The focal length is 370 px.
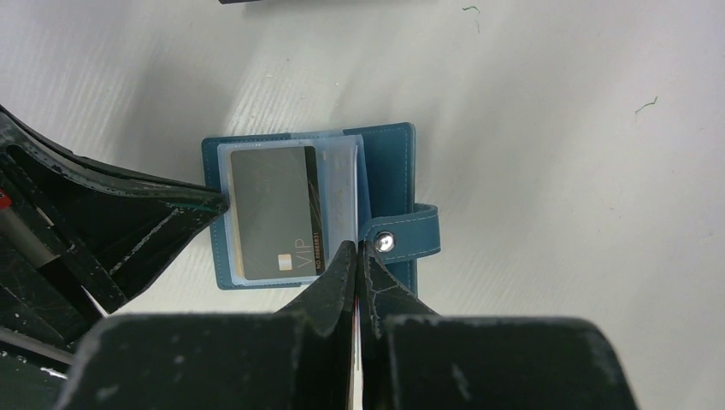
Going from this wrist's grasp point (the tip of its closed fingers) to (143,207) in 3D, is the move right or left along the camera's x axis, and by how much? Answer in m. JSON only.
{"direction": "left", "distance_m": 0.109}

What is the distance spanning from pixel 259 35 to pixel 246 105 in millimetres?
44

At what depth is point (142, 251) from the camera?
0.192m

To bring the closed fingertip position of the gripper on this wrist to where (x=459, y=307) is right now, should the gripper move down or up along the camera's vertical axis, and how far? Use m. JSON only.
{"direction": "down", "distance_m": 0.056}

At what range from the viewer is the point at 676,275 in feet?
0.873

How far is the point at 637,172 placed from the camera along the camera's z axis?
0.254 meters

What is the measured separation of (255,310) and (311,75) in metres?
0.164

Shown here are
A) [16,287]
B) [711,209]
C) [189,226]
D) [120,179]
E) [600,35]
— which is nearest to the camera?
[16,287]

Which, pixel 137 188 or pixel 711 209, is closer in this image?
pixel 137 188

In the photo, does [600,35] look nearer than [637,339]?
Yes

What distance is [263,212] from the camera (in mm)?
240

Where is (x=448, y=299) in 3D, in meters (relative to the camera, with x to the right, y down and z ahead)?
(0.062, 0.066, 0.262)

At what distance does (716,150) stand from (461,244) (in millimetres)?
188

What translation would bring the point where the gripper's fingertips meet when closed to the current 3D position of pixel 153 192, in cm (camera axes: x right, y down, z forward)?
(-10.2, -2.4, 3.5)

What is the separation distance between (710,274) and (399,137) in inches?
10.39

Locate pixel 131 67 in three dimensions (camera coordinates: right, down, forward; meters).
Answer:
(-0.145, -0.087, 0.231)

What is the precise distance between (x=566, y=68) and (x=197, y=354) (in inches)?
10.92

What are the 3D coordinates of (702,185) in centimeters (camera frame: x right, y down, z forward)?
(23.9, -1.4, 25.7)

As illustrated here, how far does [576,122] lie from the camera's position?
0.247 meters

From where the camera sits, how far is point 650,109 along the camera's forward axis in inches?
9.75

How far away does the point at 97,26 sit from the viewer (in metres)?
0.226

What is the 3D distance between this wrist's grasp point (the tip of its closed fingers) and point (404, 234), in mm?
30

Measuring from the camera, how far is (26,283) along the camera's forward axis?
136 mm

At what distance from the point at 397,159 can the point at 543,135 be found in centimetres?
12.6

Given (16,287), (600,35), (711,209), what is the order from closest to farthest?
(16,287)
(600,35)
(711,209)

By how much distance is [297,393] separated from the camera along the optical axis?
36 millimetres

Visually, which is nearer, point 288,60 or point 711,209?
point 288,60
